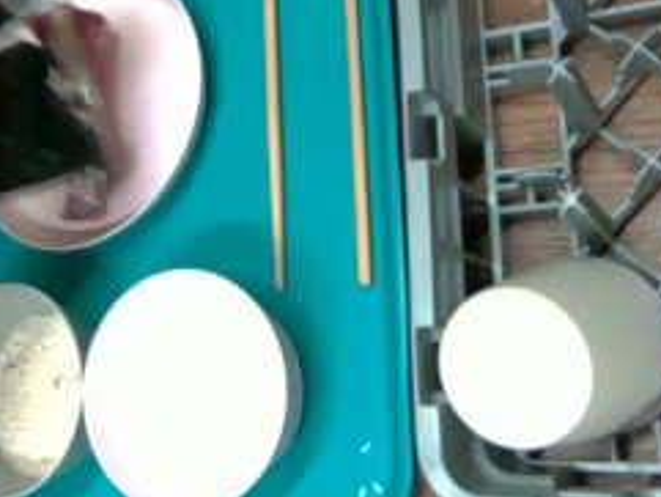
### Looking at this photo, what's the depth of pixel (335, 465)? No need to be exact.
46 centimetres

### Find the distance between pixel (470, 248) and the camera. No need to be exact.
43 centimetres

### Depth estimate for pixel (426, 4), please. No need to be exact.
38 centimetres

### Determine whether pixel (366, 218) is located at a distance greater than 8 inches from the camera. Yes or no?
yes

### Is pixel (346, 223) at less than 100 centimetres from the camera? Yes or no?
yes

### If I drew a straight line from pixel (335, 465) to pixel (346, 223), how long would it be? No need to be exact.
12 centimetres

